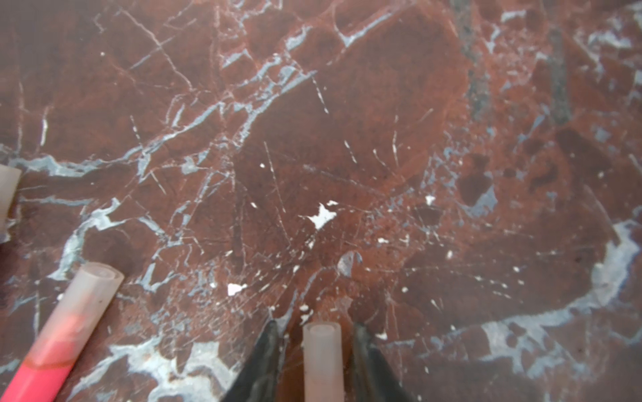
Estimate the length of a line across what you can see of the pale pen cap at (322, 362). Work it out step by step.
Real size ≈ 1.6 cm
Opposite edges: (303, 363), (343, 361)
Apparent size = √((343 - 303)² + (363 - 361)²) = 40 px
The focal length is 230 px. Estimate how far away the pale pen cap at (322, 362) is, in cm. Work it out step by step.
Depth = focal length × real size / apparent size = 230 × 1.6 / 40 = 9.2 cm
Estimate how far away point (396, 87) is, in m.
0.118
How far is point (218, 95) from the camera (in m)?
0.118
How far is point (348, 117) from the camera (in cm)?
11.5
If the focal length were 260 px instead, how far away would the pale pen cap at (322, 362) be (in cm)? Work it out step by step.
Depth = focal length × real size / apparent size = 260 × 1.6 / 40 = 10.4 cm
